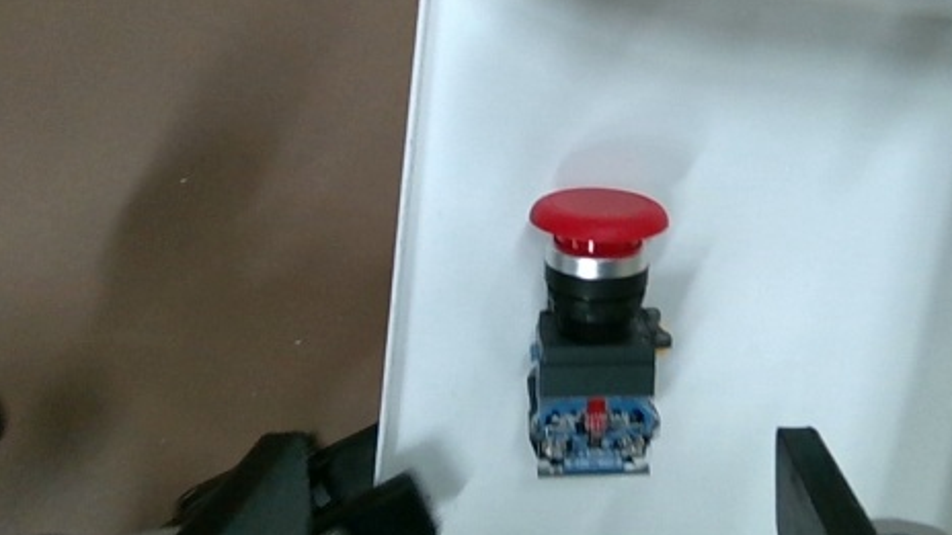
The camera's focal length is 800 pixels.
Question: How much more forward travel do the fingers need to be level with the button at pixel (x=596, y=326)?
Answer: About 0.065 metres

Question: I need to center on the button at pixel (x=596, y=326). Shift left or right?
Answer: Right

